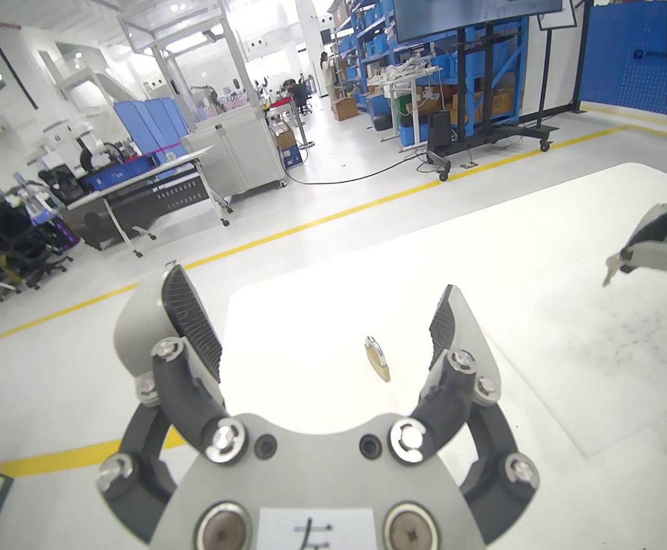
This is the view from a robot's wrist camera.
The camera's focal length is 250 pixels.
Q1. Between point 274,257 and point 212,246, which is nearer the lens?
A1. Point 274,257

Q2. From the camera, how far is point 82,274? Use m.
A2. 2.96 m

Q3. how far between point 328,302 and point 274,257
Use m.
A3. 1.65 m

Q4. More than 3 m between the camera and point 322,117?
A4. Yes

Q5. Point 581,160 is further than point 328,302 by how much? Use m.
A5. 1.36 m

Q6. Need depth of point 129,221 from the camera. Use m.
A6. 2.83 m

